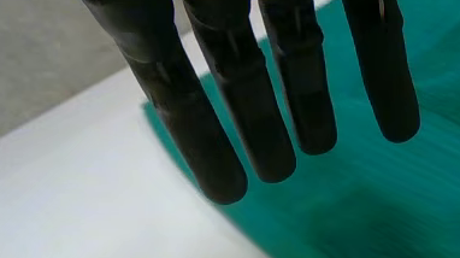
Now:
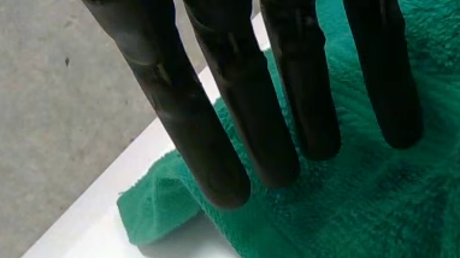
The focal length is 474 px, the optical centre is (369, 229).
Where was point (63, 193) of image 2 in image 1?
[77, 79]
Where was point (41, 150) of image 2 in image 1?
[69, 35]
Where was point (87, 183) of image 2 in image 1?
[101, 77]
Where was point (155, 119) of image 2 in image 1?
hidden
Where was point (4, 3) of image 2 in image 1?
out of view
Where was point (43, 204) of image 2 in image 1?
[57, 84]
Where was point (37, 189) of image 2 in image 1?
[56, 69]
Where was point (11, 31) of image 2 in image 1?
out of view
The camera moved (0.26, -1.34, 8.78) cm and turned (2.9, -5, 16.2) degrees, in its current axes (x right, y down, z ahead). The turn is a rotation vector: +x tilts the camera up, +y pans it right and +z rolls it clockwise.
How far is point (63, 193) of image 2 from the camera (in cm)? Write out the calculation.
Same point in image 1: (77, 79)
Lens distortion: small
With the camera's turn undone = (77, 79) rotated by (-2.9, 5, -16.2) degrees = (109, 188)
Parallax in x = 109 - 63 = 46 px
Pixels from centre = 109 - 369 = -260 px
Depth = (focal length · move right - pixels from centre · move ahead) / parallax = (474 · 0.26 - (-260) · 8.78) / 46 = (123.24 - (-2282.8)) / 46 = 2406.04 / 46 = 52.3 cm
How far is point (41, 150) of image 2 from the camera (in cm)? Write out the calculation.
Same point in image 1: (69, 35)
Lens distortion: small
With the camera's turn undone = (69, 35) rotated by (-2.9, 5, -16.2) degrees = (92, 151)
Parallax in x = 92 - 41 = 51 px
Pixels from centre = 92 - 369 = -277 px
Depth = (focal length · move right - pixels from centre · move ahead) / parallax = (474 · 0.26 - (-277) · 8.78) / 51 = (123.24 - (-2432.06)) / 51 = 2555.3 / 51 = 50.1 cm
